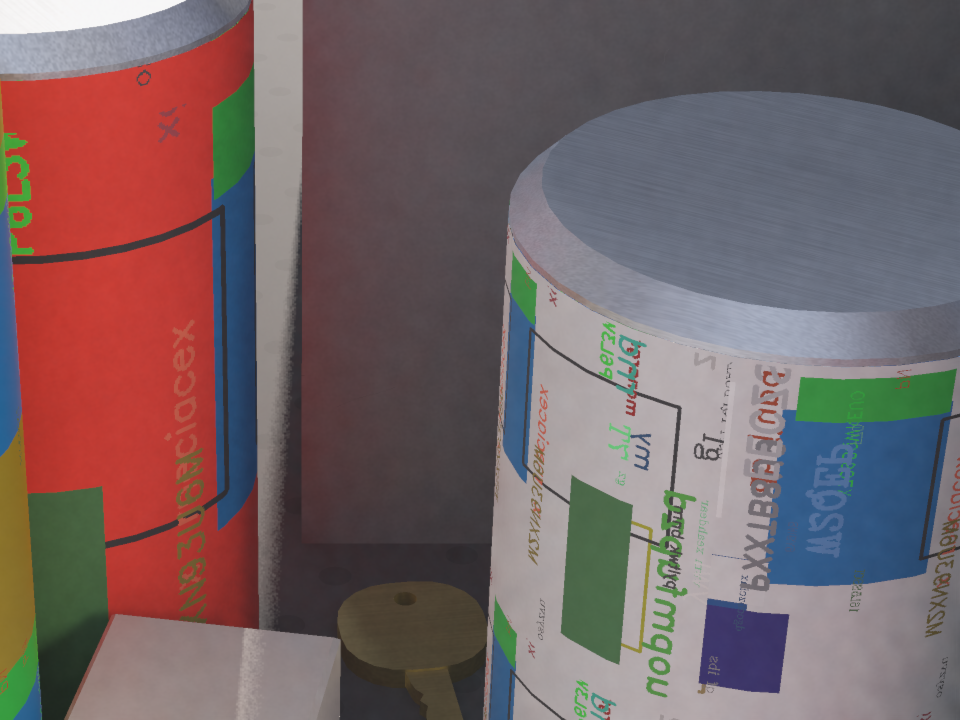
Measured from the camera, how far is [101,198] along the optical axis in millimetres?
318

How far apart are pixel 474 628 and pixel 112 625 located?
3.00 inches

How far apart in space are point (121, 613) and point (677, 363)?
0.114 m

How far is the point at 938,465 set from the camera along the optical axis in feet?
0.930

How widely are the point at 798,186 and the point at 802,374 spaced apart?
39mm

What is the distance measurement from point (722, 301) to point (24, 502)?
9.6cm

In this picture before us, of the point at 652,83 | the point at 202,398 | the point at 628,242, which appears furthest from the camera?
the point at 652,83

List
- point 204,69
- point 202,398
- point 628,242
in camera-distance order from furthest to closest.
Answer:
1. point 202,398
2. point 204,69
3. point 628,242

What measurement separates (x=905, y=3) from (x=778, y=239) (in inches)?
4.10

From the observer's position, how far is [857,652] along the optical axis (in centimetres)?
29.4

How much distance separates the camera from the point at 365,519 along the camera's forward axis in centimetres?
42.2

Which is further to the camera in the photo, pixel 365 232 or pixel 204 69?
pixel 365 232

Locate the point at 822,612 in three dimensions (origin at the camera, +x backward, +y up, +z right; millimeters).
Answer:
(-290, -31, 42)

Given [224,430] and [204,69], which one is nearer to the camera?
[204,69]

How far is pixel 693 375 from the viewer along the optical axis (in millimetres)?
277

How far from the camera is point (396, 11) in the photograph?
0.375 m

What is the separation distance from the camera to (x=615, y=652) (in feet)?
0.989

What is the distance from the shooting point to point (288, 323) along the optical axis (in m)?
0.496

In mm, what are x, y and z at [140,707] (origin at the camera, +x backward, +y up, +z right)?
(-326, -48, -47)

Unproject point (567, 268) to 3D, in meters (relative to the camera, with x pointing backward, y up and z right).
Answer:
(-0.287, 0.011, 0.011)

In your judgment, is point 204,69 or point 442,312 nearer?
point 204,69

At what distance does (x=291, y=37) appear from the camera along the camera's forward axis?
0.637 metres

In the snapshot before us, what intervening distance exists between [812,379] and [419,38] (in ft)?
0.416
